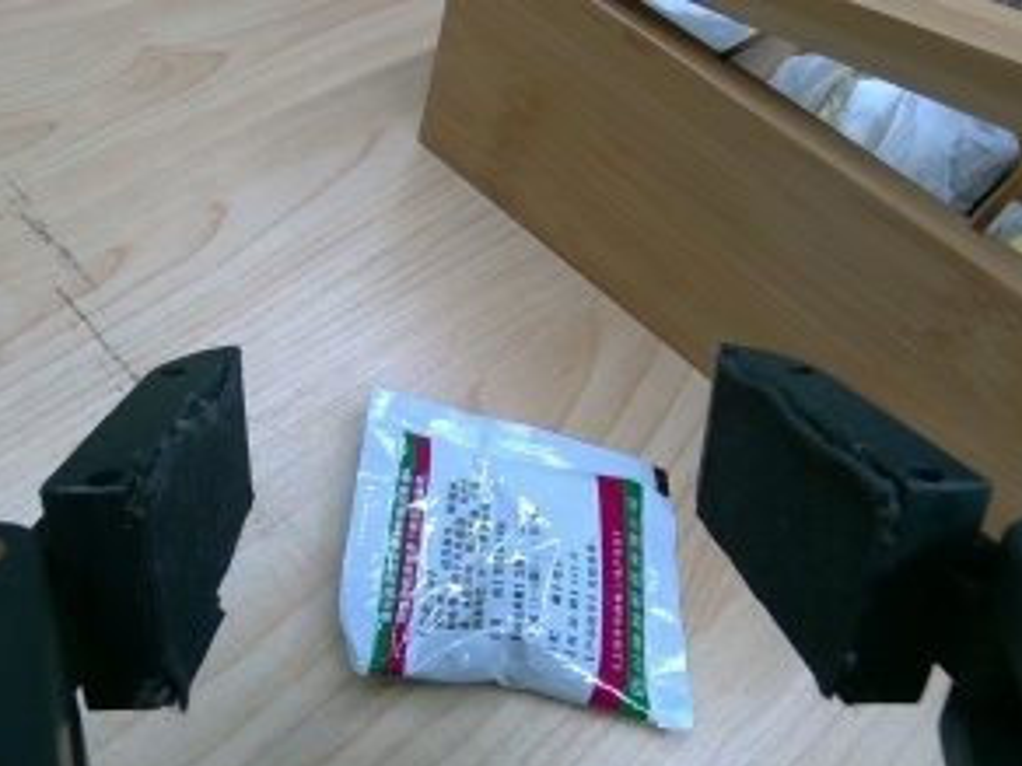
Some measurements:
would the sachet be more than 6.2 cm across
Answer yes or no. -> yes
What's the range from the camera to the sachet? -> 17.3 cm
